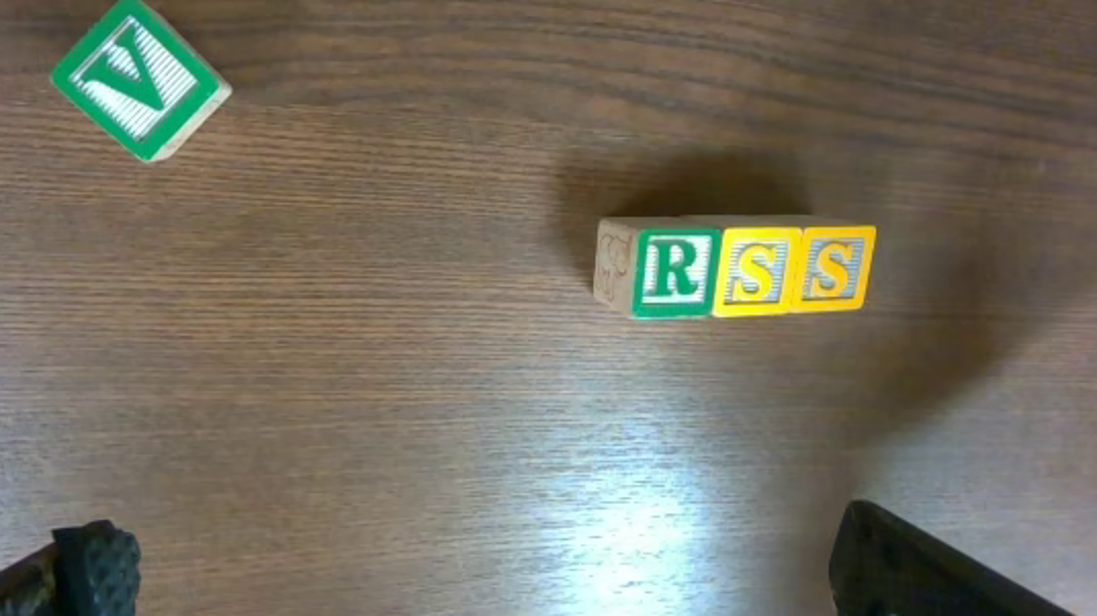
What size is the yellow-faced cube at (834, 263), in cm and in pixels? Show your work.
Physical span ≈ 2.9 cm
Edges: (828, 310), (839, 226)
Apparent span = √((839 - 828)² + (310 - 226)²) = 85 px
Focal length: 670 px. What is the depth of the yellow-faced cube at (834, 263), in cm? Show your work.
Depth = focal length · physical span / apparent span = 670 · 2.9 / 85 = 22.9 cm
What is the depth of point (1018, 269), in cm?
29.0
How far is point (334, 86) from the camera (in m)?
0.208
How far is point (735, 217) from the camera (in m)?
0.247
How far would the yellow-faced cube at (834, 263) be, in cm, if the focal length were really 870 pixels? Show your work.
Depth = focal length · physical span / apparent span = 870 · 2.9 / 85 = 29.7 cm
